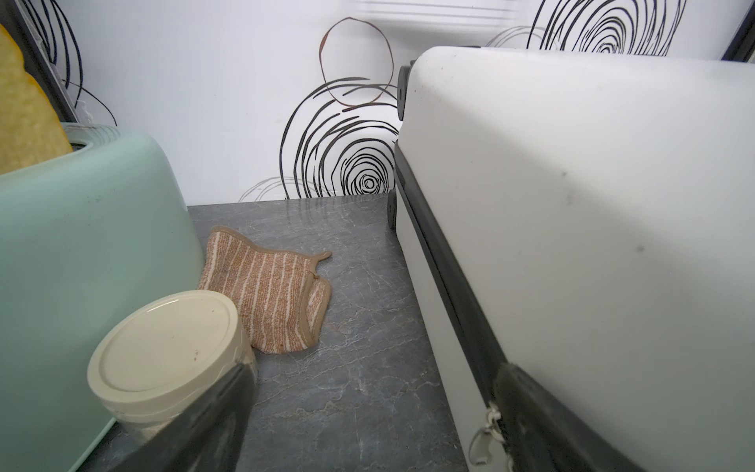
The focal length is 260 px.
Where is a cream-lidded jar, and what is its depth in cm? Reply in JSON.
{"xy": [163, 347], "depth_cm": 16.7}
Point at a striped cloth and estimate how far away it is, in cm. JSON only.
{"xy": [273, 294], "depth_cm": 27.7}
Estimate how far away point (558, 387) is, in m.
0.085
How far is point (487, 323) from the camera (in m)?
0.123
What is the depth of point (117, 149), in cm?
18.3
